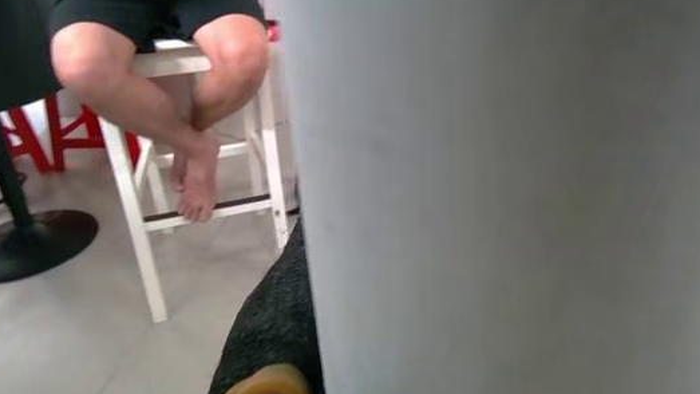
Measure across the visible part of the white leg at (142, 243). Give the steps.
True size: about 36.9 cm
Endpoints: (110, 124), (163, 321)
Size in the image = sqrt((163 - 110)^2 + (321 - 124)^2) = 204 px
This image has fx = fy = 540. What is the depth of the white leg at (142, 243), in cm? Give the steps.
Distance = focal length * true size / size in the image = 540 * 36.9 / 204 = 97.7 cm
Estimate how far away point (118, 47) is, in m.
0.875
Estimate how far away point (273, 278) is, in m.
0.076
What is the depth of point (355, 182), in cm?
5.9
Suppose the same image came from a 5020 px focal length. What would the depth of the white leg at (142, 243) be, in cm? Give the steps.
Distance = focal length * true size / size in the image = 5020 * 36.9 / 204 = 908.0 cm
